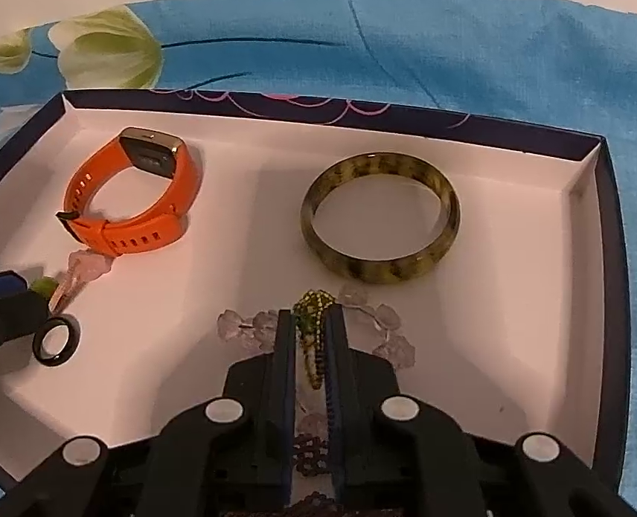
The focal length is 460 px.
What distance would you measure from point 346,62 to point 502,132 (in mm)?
117

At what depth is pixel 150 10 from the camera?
0.890ft

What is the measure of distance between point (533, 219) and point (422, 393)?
0.274 feet

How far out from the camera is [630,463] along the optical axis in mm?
107

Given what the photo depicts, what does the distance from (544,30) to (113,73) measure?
30.6 centimetres

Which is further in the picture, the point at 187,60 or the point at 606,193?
the point at 187,60

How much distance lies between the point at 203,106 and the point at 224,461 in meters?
0.184

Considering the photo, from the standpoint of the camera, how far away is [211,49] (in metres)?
0.270

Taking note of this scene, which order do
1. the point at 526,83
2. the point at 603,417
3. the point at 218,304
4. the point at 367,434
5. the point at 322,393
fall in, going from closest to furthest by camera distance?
1. the point at 367,434
2. the point at 603,417
3. the point at 322,393
4. the point at 218,304
5. the point at 526,83

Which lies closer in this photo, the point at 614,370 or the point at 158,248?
the point at 614,370

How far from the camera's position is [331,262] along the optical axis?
0.534 feet

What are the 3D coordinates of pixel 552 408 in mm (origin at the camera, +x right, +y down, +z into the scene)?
(73, 48, 124)

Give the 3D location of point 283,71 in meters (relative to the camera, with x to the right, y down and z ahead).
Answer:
(-0.021, -0.114, 0.261)

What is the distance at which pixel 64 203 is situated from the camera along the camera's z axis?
0.189 m

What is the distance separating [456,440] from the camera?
0.215 ft

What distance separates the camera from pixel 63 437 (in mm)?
139

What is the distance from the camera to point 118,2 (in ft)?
0.934

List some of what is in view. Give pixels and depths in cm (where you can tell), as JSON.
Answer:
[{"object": "green beaded strand", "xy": [310, 329]}, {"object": "mottled green bangle", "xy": [379, 217]}, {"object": "black ring", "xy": [56, 340]}, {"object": "orange watch", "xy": [130, 195], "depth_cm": 20.9}, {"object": "dark purple beaded bracelet", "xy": [301, 515]}, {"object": "clear crystal bracelet", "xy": [242, 325]}]
